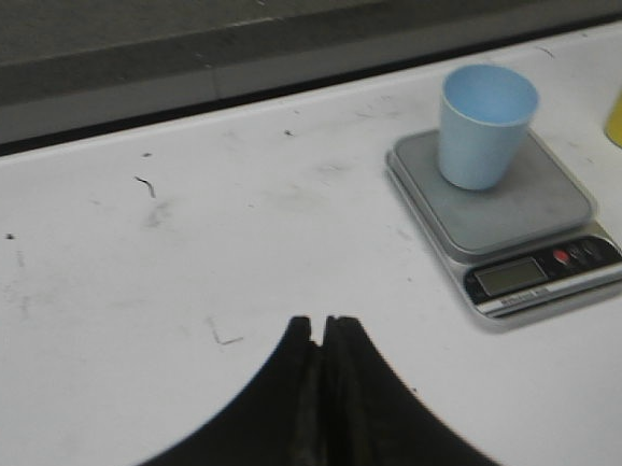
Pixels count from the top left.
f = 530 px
**I'd like the real length of the cup at (x=491, y=102), please.
(A) 0.101 metres
(B) 0.048 metres
(C) 0.011 metres
(D) 0.023 metres**
(A) 0.101 metres

**Tell me how wide the cup at (x=491, y=102) is.
(A) 0.030 metres
(B) 0.065 metres**
(B) 0.065 metres

